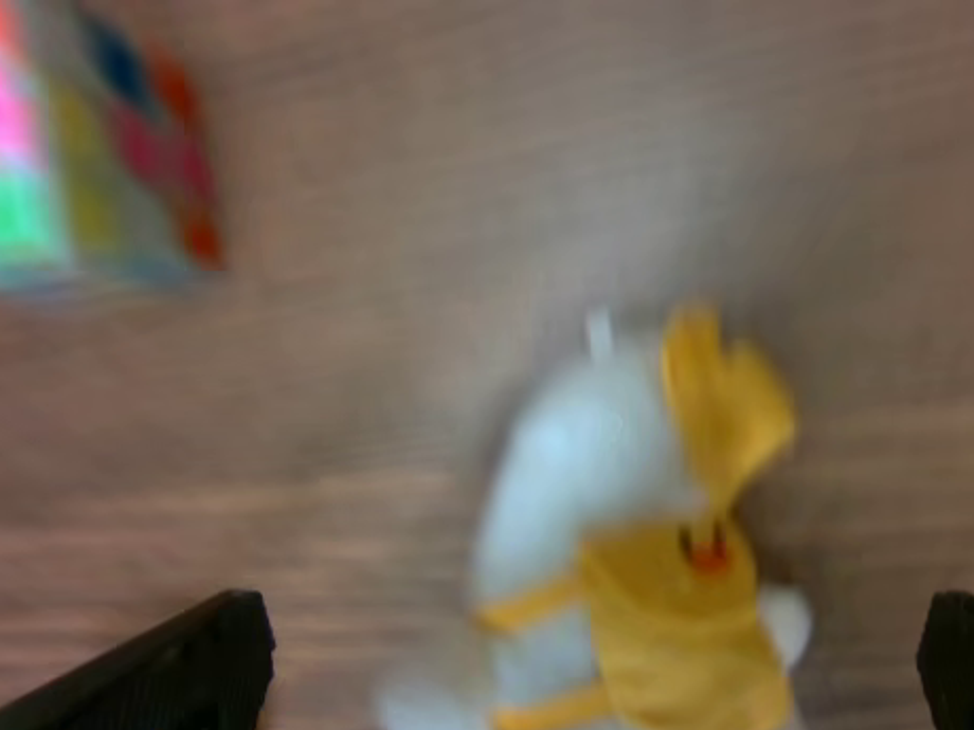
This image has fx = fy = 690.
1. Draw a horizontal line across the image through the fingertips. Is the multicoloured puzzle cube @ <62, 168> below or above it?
above
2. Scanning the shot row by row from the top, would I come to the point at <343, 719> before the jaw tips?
nope
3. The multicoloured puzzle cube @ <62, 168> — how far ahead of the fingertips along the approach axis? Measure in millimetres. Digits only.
66
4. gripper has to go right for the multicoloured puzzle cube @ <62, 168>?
nope
